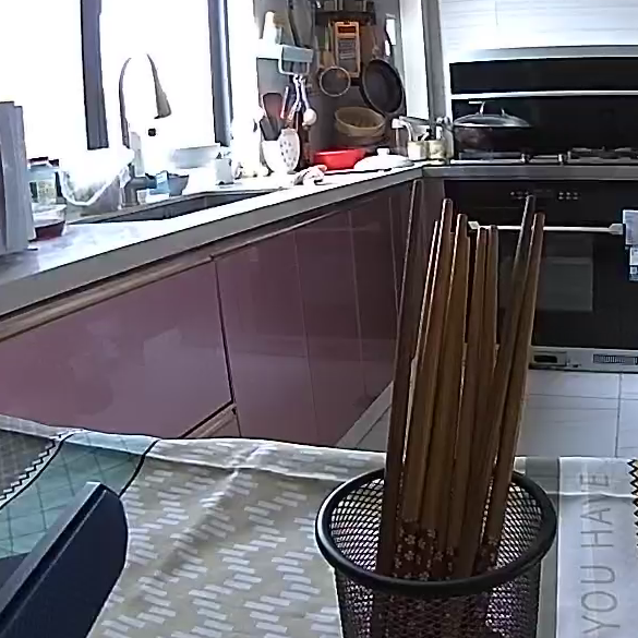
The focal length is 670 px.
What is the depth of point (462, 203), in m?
2.466
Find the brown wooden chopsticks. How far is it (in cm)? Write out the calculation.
Position in the image: (466, 375)
Opposite edges: (397, 381), (525, 398)
Size in pixels = √((525 − 397)² + (398 − 381)²) = 129 px
Actual size ≈ 5.4 cm
Depth = focal length × actual size ÷ size in pixels = 670 × 5.4 ÷ 129 = 28.0 cm
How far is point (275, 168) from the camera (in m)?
2.435
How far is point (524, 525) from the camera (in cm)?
25.2
